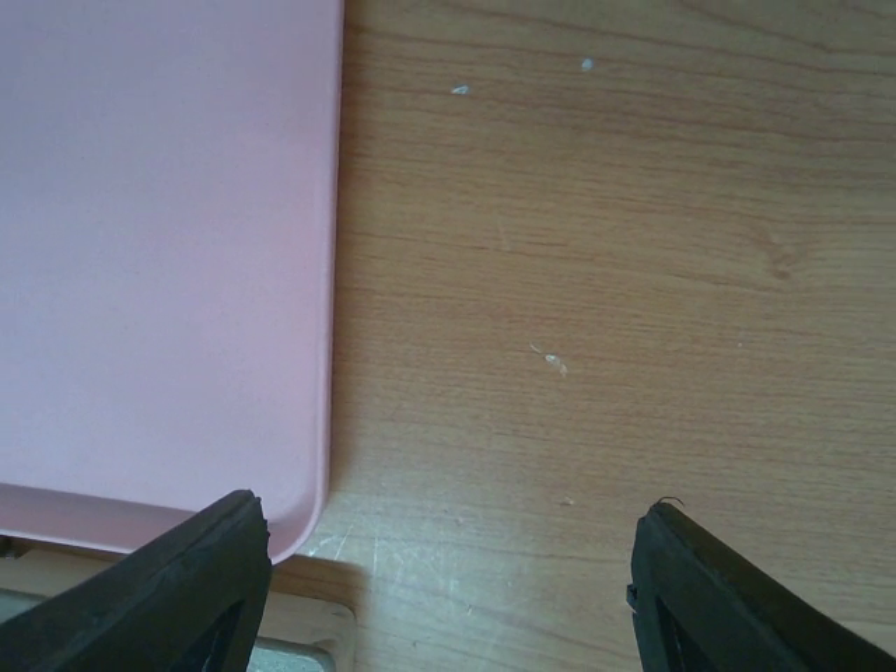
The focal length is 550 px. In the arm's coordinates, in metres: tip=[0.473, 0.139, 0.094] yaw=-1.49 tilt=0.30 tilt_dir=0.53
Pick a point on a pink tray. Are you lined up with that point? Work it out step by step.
Pink tray: pixel (170, 126)
Spot straight below the gripper: (490, 397)
Offset right in the picture ~ -0.102 m
Offset up in the picture ~ 0.083 m
Picture right, in the arm's axes = (cos(yaw), sin(yaw)) = (cos(-1.49), sin(-1.49)) = (0.081, -0.997)
Picture up, in the arm's axes = (-sin(yaw), cos(yaw)) = (0.997, 0.081)
Move = offset right * picture right + offset up * picture up = -0.102 * (0.081, -0.997) + 0.083 * (0.997, 0.081) = (0.074, 0.108) m
Target = tip + move = (0.473, 0.139) + (0.074, 0.108) = (0.547, 0.247) m
Distance to move = sqrt(0.074**2 + 0.108**2) = 0.131 m
Lined up (within 0.02 m)? 0.131 >= 0.02, so no
